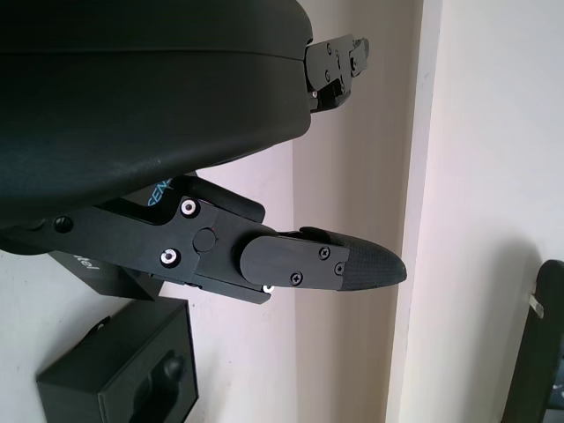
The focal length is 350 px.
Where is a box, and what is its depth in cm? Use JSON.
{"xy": [133, 374], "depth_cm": 12.6}
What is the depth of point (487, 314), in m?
0.460
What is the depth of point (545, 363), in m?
0.419
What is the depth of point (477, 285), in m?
0.448
